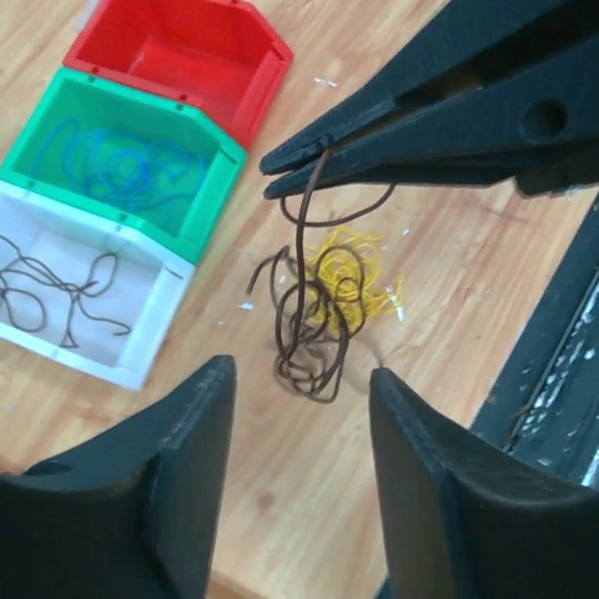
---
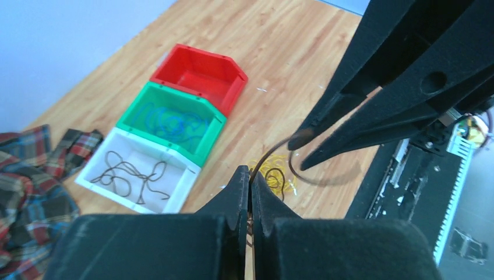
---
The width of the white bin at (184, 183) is 11.9 centimetres.
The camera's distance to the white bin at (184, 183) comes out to 46.9 centimetres.
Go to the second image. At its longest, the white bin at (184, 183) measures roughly 18.4 centimetres.
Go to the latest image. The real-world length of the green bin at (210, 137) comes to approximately 18.5 centimetres.
